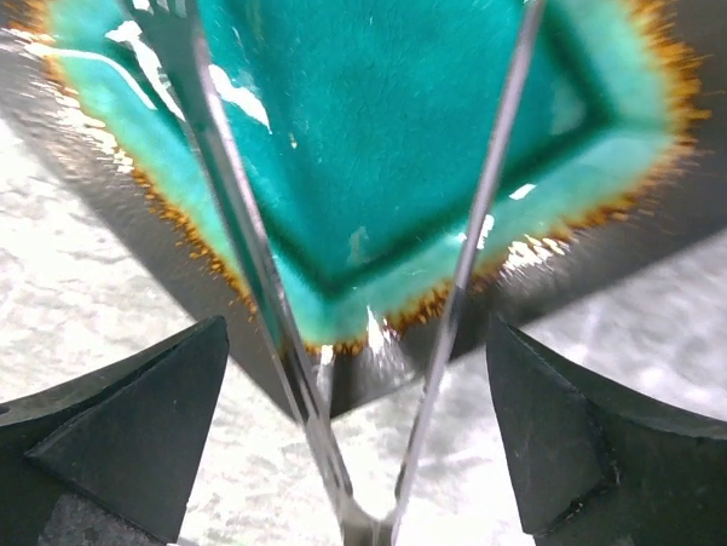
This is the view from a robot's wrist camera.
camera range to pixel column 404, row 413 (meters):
0.23
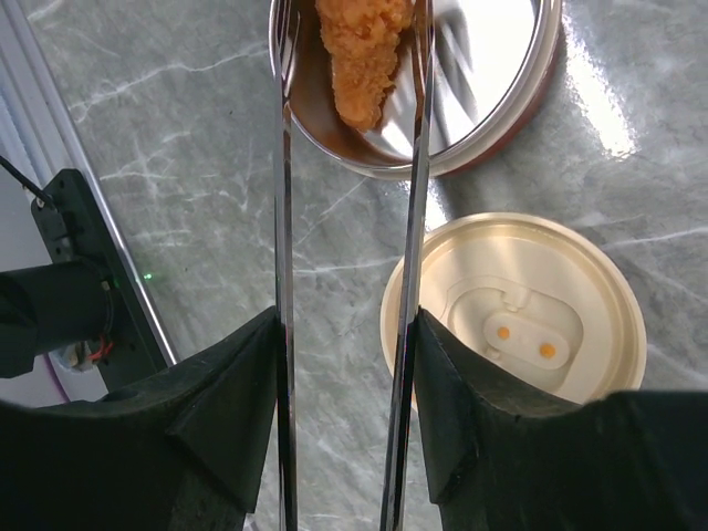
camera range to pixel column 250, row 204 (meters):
0.27
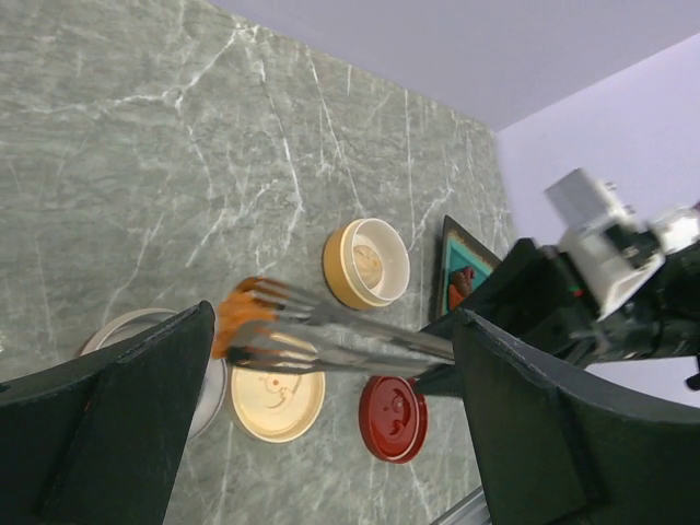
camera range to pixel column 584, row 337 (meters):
0.23
